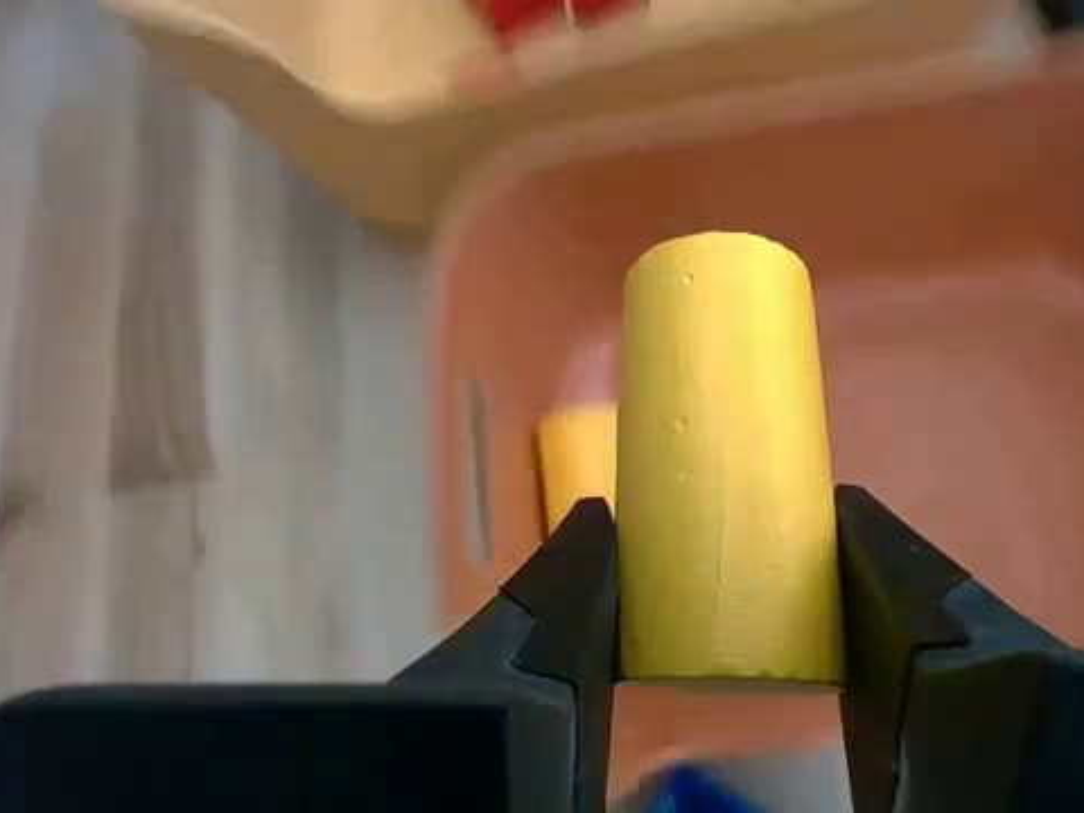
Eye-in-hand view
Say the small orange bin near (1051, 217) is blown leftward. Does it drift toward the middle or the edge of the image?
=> the middle
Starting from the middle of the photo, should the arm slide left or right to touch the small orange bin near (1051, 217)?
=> right
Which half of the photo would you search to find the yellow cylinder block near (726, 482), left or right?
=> right
